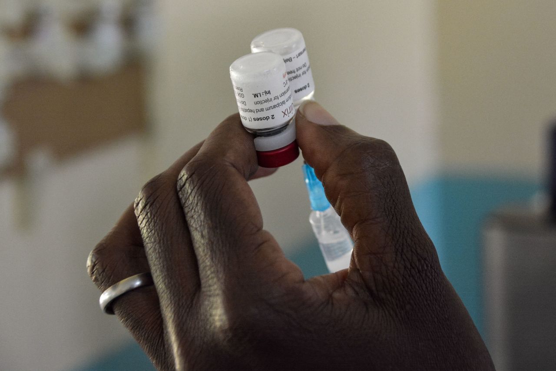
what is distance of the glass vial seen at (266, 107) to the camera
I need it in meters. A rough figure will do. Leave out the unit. 0.28
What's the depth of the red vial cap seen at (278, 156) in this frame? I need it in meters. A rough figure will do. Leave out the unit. 0.29
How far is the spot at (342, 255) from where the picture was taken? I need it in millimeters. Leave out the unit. 339
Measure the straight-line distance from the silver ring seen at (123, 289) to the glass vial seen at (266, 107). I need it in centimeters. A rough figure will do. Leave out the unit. 7
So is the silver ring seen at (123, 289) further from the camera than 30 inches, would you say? no
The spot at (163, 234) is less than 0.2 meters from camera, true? no
